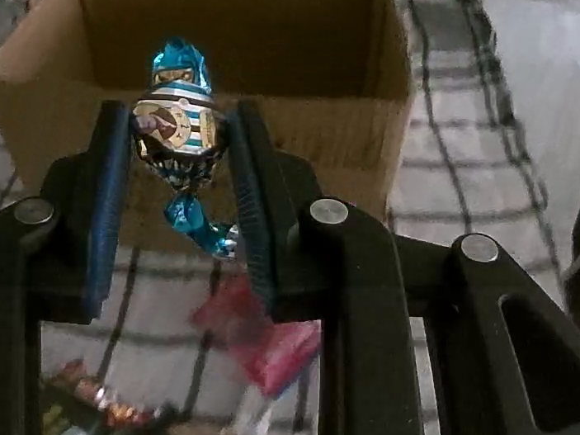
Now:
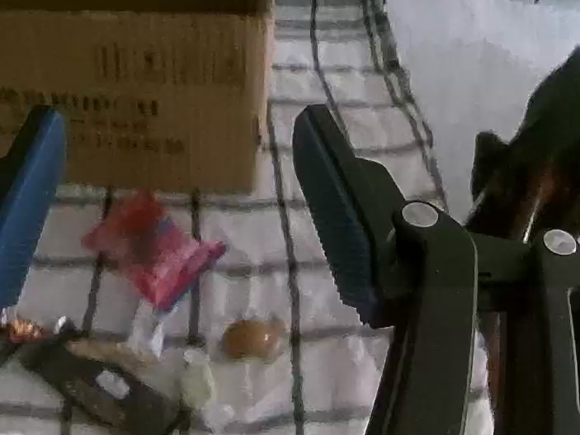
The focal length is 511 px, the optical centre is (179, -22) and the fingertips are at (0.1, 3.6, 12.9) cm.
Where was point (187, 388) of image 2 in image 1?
out of view
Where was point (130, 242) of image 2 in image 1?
[240, 322]
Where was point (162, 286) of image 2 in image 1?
[272, 370]
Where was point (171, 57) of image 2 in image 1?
[302, 143]
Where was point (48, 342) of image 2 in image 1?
[148, 426]
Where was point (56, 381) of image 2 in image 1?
out of view
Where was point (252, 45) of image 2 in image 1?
[391, 131]
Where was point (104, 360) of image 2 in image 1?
out of view
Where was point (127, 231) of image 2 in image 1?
[237, 310]
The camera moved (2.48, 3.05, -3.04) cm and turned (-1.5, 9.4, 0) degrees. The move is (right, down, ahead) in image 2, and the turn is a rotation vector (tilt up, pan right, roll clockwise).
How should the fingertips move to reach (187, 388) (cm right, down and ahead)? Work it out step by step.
Same point in image 1: out of view, so can't triangulate
Depth by eye ≈ 20.5 cm
Right of the camera ≈ 0.4 cm
Down from the camera ≈ 21.7 cm
From the fingertips = (right, down, depth) - fingertips = (0.4, 21.7, 20.5) - (0.1, 3.6, 12.9) = (0.3, 18.1, 7.6) cm
Would the fingertips close on that exact spot? no
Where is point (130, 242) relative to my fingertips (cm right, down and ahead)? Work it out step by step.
Same point in image 1: (240, 322)
Lens distortion: too large to triangulate
Depth by eye ≈ 28.6 cm
Right of the camera ≈ -3.0 cm
Down from the camera ≈ 16.4 cm
From the fingertips = (right, down, depth) - fingertips = (-3.0, 16.4, 28.6) - (0.1, 3.6, 12.9) = (-3.1, 12.8, 15.7) cm
Would the fingertips close on that exact spot? no
